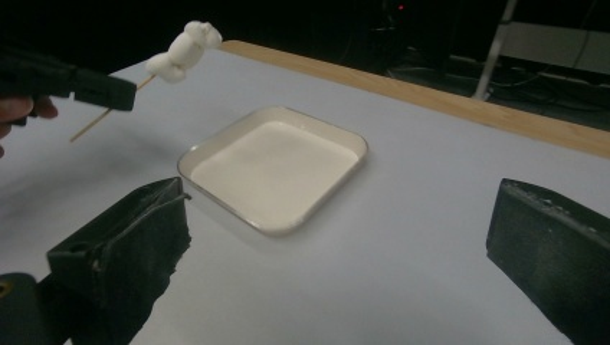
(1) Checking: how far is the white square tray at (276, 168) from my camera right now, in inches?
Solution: 12.4 in.
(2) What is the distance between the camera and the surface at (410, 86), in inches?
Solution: 19.1 in.
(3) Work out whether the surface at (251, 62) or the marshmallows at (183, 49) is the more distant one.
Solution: The surface at (251, 62).
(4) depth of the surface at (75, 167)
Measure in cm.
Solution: 33.7 cm.
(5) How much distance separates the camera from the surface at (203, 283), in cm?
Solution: 22.6 cm.
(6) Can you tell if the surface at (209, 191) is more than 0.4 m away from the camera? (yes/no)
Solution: No.
